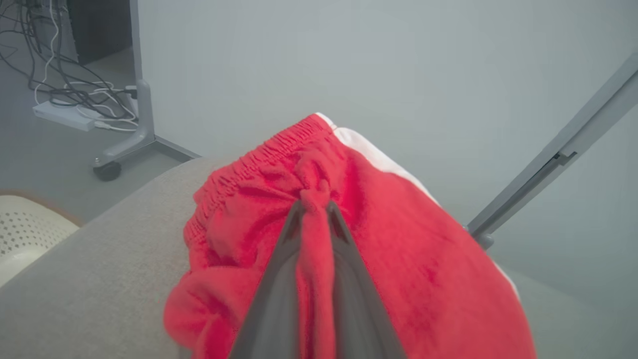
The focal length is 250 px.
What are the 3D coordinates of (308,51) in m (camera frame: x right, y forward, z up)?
(-0.020, 0.524, 0.267)

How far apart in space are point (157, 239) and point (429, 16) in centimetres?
53.3

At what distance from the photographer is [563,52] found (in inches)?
15.95

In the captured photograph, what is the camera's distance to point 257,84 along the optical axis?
596 millimetres

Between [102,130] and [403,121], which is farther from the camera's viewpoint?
[102,130]

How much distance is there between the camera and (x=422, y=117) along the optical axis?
53.0cm

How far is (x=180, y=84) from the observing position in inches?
25.89

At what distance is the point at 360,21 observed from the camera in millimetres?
469

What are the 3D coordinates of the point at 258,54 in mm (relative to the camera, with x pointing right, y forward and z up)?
(-134, 556, 276)

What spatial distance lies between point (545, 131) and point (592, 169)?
5.61 inches

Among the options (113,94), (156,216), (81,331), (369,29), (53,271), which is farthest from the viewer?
(113,94)

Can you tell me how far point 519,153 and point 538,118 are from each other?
81 mm

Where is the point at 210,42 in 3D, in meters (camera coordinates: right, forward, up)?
(-0.252, 0.571, 0.315)

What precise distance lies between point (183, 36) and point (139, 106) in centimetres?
28.9

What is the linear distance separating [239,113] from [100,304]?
1.826 feet

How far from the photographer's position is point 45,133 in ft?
2.44

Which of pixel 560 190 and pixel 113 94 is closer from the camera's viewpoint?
pixel 560 190

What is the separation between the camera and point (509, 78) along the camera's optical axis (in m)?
0.45

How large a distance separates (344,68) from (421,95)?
172 mm

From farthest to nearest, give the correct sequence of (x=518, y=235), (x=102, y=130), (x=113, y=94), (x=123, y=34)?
(x=123, y=34) → (x=113, y=94) → (x=102, y=130) → (x=518, y=235)

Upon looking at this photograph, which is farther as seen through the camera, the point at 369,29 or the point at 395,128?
the point at 395,128

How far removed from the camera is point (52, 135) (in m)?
0.75

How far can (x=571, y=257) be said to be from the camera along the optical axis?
602 mm
